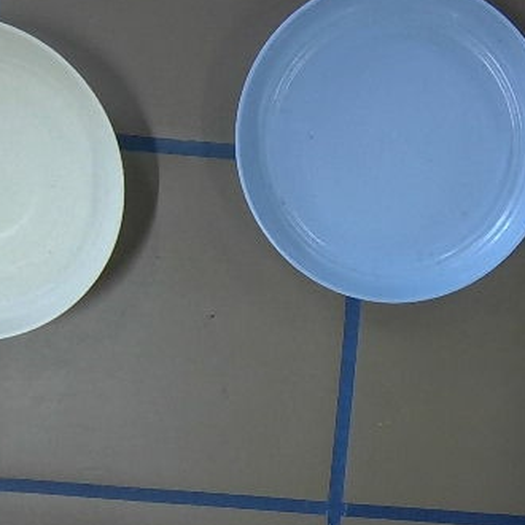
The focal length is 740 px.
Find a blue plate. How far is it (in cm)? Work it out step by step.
Position in the image: (396, 126)
Endpoints: (281, 252), (509, 24)
Size in pixels = sqrt((509 - 281)**2 + (252 - 24)**2) = 322 px
Real size ~ 20.1 cm
Depth = focal length * real size / size in pixels = 740 * 20.1 / 322 = 46.2 cm
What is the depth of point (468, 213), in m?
0.488
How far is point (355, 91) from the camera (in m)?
0.474
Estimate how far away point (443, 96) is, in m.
0.476
